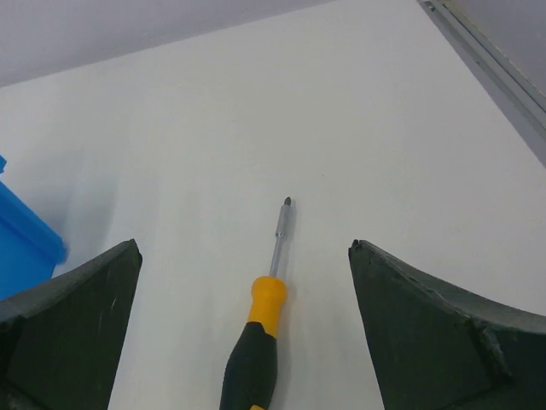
depth at the screwdriver at [264, 318] (millimeters) = 260
more remote of pixel [6, 256] and pixel [504, 41] = pixel [504, 41]
farther from viewpoint pixel [85, 337] vs pixel [35, 357] = pixel [85, 337]
sensor-to-pixel [446, 368] distance (millimeters) = 79
